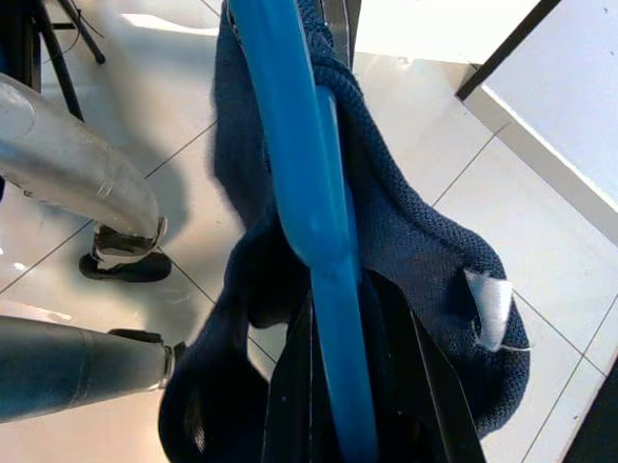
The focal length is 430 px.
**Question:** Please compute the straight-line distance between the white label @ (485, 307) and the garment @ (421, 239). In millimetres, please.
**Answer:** 20 millimetres or so.

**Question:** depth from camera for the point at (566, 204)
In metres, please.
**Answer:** Looks like 1.084 metres.

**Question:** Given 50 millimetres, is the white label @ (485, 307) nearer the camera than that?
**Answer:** No.

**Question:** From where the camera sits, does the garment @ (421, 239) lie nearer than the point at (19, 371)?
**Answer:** Yes.

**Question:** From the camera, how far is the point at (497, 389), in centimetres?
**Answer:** Looks like 10.0 centimetres.

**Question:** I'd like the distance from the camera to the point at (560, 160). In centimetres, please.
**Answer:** Maybe 103.0 centimetres.

